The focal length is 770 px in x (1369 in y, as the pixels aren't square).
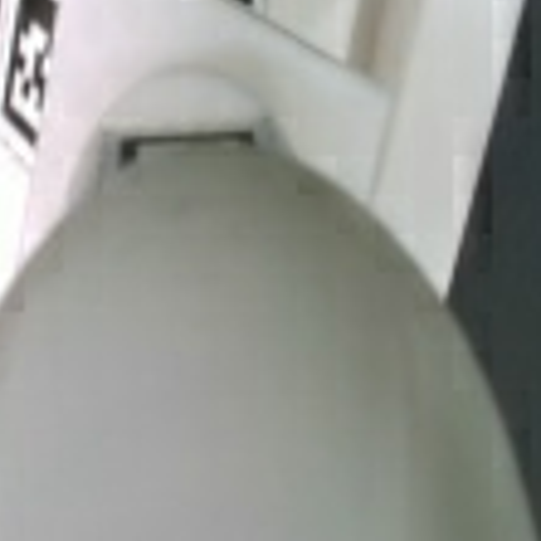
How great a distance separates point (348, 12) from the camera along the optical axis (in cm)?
18.1

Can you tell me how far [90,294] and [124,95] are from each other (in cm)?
6.5

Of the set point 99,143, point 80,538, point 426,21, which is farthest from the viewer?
point 426,21

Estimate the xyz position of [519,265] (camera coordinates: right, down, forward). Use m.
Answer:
(0.067, -0.001, 0.218)

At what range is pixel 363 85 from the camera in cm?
13.5

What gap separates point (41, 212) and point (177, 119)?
2.6cm

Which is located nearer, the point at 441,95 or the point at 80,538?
the point at 80,538

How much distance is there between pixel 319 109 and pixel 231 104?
17 millimetres

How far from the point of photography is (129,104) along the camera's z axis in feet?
0.416

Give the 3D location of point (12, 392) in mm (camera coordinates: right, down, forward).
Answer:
(-22, 6, 64)

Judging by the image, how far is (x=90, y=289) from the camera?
66mm

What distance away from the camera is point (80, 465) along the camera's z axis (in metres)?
0.061

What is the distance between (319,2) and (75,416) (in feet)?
0.413

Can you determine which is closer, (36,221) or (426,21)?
(36,221)

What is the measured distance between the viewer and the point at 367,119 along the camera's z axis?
5.35 inches

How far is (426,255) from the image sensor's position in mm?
178

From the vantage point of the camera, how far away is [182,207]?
69 mm

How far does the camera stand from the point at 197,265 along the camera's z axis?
0.216 ft

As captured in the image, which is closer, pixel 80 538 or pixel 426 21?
pixel 80 538

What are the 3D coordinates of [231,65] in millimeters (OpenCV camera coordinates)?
(-7, -20, 130)

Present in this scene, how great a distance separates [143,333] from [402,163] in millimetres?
118

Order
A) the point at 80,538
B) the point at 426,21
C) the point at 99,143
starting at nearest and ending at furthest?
the point at 80,538
the point at 99,143
the point at 426,21

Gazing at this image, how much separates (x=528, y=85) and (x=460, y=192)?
44mm
